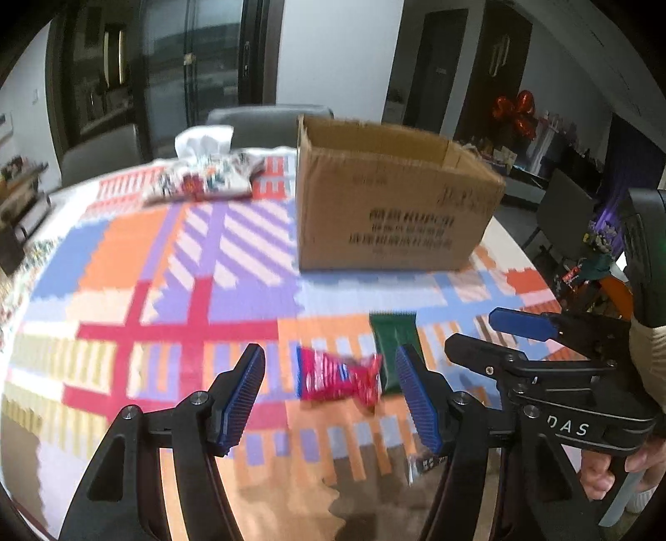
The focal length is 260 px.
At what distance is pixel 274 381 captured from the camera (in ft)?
0.71

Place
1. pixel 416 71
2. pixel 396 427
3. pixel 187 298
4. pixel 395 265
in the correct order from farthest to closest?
pixel 416 71 → pixel 395 265 → pixel 187 298 → pixel 396 427

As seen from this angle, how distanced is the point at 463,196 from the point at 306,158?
6.63 inches

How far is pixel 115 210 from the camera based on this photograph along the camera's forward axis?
0.37 m

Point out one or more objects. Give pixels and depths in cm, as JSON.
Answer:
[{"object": "floral pouch", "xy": [203, 183], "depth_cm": 37.0}, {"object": "wrapper", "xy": [337, 380], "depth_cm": 20.0}]

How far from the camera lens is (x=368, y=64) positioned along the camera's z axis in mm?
968

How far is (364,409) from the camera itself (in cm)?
20.8

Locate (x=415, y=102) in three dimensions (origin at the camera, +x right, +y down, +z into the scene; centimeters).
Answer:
(112.8, -240.0, 264.1)

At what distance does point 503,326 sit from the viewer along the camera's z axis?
16.6 cm

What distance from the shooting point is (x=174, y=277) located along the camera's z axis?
0.28 m

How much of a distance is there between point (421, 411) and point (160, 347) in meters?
0.25

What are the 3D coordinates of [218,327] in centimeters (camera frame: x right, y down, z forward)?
(-11.6, 4.6, 24.5)

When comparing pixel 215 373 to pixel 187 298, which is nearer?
pixel 215 373

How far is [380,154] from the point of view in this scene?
0.34 m

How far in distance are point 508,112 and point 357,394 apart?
2.91 meters

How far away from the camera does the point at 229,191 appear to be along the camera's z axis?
14.93 inches

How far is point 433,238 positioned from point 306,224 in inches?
5.89

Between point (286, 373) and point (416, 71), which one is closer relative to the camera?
point (286, 373)
